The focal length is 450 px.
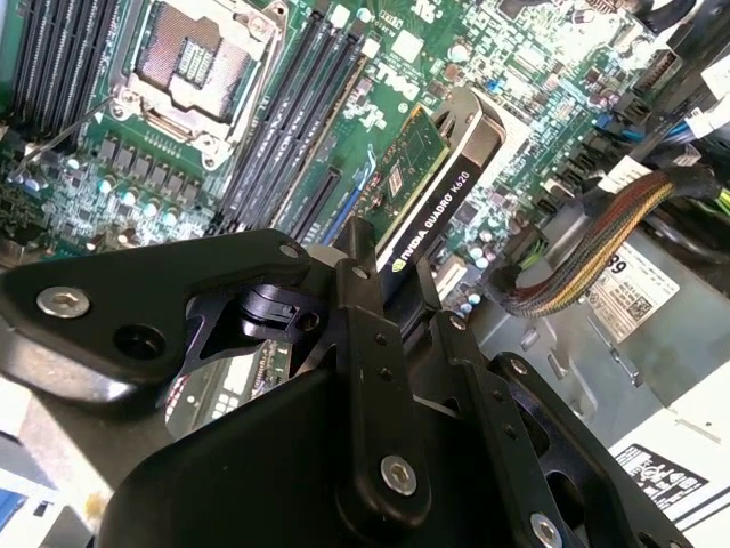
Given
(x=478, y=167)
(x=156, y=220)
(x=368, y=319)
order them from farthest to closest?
(x=156, y=220)
(x=478, y=167)
(x=368, y=319)

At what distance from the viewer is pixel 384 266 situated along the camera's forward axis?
0.134m

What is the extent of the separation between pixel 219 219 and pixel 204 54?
9.6 cm

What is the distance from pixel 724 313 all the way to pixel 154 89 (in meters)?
0.296

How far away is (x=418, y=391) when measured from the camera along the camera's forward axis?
0.373 ft

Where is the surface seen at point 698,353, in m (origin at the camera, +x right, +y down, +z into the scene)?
(0.137, 0.033, 0.182)

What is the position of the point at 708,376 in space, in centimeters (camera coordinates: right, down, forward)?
(13.6, 4.1, 17.6)

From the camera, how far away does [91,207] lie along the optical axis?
0.287 m

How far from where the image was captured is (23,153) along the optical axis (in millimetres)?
269

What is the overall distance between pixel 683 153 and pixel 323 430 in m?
0.251

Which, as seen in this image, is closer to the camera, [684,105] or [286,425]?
[286,425]

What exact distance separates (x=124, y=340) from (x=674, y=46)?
305 mm

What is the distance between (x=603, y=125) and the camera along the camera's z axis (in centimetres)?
25.9

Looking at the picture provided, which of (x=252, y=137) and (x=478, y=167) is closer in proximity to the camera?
(x=478, y=167)

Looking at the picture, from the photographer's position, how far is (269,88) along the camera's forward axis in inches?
9.88

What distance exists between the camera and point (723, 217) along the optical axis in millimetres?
228

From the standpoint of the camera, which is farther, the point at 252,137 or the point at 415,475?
the point at 252,137

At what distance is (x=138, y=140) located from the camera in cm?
26.7

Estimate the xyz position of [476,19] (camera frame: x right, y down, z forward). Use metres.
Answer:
(0.060, -0.135, 0.238)

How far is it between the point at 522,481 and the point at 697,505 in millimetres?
209

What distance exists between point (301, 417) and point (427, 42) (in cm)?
23.0

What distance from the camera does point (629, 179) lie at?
22.9cm

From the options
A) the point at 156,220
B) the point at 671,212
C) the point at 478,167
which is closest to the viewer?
the point at 478,167
